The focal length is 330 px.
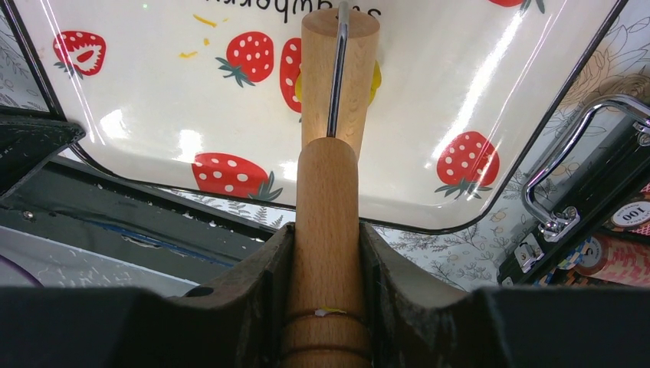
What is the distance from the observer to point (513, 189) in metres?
0.278

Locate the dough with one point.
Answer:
(375,79)

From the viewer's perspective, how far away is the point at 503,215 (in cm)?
29.8

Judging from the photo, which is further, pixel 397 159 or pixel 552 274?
pixel 552 274

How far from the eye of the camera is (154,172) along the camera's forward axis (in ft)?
1.002

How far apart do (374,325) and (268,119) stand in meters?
0.188

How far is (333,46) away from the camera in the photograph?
0.159 metres

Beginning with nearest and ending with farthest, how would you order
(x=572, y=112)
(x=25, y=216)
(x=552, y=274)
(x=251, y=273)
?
(x=251, y=273) → (x=572, y=112) → (x=552, y=274) → (x=25, y=216)

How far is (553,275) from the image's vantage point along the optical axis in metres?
0.295

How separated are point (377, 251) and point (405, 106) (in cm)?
15.9

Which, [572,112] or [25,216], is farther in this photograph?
[25,216]

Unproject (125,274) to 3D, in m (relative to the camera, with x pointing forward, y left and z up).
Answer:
(0.424, 0.262, -0.112)

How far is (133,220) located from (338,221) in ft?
1.021

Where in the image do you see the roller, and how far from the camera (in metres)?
(338, 69), 0.158 metres

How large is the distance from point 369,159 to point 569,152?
15.3 cm

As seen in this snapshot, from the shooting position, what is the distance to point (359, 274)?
118 millimetres

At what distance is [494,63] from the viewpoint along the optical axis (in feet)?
0.695

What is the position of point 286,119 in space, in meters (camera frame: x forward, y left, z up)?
(0.254, 0.032, 0.052)

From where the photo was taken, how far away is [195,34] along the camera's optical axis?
0.713 feet
